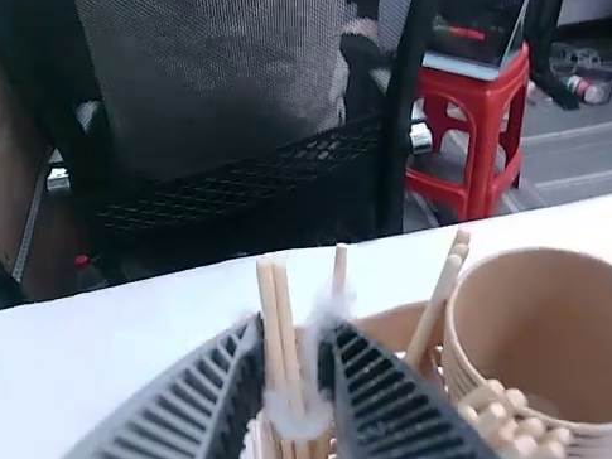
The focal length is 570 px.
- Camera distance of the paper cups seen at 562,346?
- around 9.6in
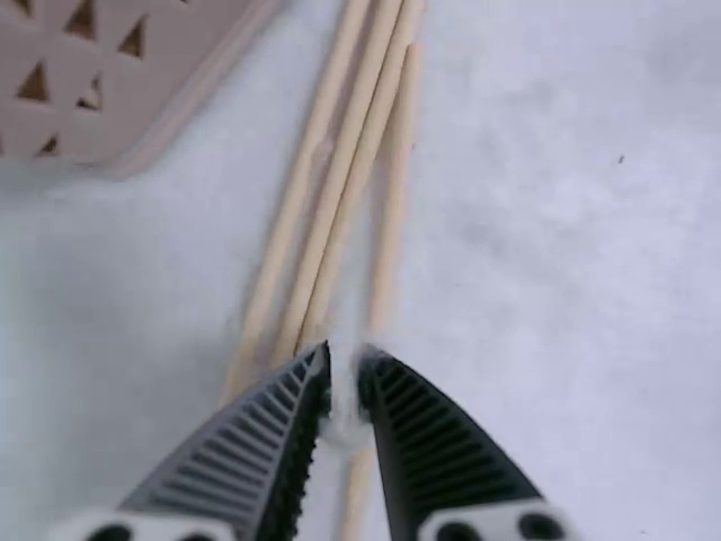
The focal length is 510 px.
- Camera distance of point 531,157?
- around 5.4in
